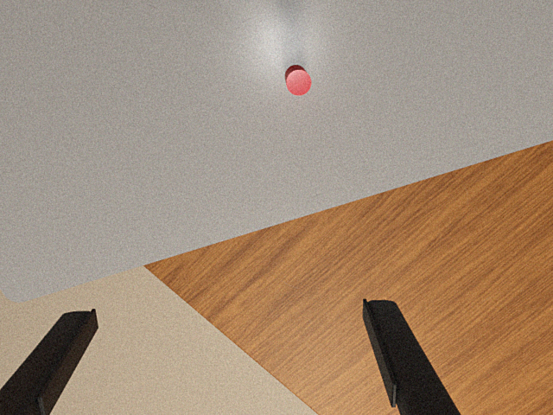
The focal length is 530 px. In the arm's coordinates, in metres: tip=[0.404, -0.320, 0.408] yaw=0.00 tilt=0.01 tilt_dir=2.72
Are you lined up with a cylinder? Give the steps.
Cylinder: at (297, 80)
Going straight down, the gripper lands at: (263, 98)
Gap right in the image ≈ 0.027 m
Gap up in the image ≈ 0.019 m
Image right, in the arm's axes = (cos(yaw), sin(yaw)) = (cos(0.00), sin(0.00)) = (1.000, 0.000)
Image up, in the arm's axes = (-sin(yaw), cos(yaw)) = (0.000, 1.000)
Move = gap right × image right + gap up × image up = 0.027 × (1.000, 0.000) + 0.019 × (0.000, 1.000) = (0.027, 0.019) m
New position = tip + move = (0.404, -0.320) + (0.027, 0.019) = (0.431, -0.301) m
Length of the move = √(0.027² + 0.019²) = 0.033 m
Lined up (within 0.02 m)? 0.033 ≥ 0.02, so no
